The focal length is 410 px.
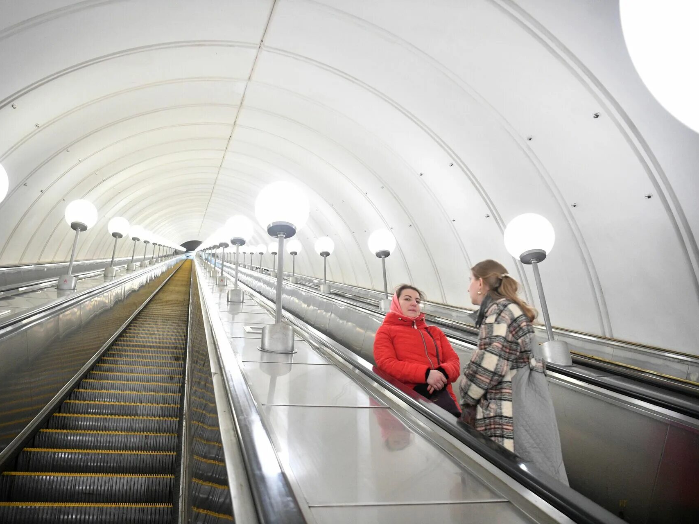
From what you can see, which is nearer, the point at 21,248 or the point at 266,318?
the point at 266,318

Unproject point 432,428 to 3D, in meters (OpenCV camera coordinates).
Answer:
(0.45, 0.92, 2.27)

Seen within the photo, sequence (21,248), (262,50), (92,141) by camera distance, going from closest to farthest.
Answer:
(262,50)
(92,141)
(21,248)

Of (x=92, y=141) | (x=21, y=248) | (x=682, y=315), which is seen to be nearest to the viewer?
(x=682, y=315)

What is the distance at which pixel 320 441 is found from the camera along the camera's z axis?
203 cm

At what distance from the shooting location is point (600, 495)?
3311 millimetres

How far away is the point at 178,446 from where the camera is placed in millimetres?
4360

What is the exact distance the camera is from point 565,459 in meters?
3.76

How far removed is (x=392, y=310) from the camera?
374cm

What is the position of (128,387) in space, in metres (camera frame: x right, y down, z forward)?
(-3.41, 1.93, 6.12)

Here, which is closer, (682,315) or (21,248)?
(682,315)

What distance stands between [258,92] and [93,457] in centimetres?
832

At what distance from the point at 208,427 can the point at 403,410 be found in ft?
3.82

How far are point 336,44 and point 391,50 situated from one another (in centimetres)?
101

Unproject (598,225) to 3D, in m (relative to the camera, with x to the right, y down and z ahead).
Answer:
(4.06, -0.59, 6.84)

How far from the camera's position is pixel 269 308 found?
817cm

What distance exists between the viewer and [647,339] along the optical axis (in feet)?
22.2

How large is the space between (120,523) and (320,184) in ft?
40.9

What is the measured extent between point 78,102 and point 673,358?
10.4 m

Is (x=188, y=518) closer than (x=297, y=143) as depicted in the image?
Yes

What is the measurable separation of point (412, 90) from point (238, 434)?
7.43m

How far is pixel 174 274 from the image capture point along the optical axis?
113 ft

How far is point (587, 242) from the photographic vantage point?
7.19 m
